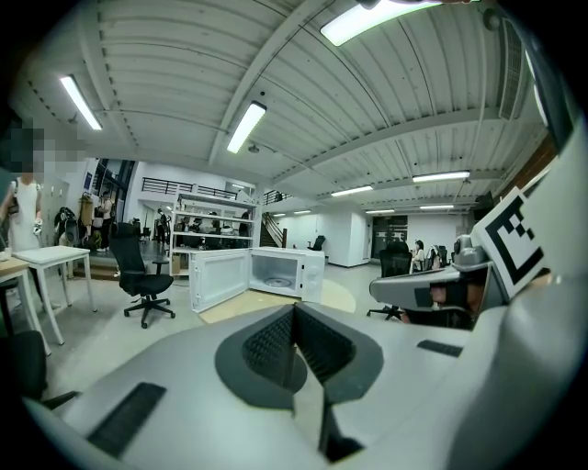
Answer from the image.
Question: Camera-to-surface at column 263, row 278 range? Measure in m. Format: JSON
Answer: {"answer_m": 0.92}

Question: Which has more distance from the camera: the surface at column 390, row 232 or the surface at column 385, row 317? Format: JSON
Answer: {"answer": "surface at column 390, row 232"}

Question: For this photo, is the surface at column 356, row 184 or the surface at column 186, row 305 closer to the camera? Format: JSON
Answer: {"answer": "surface at column 186, row 305"}

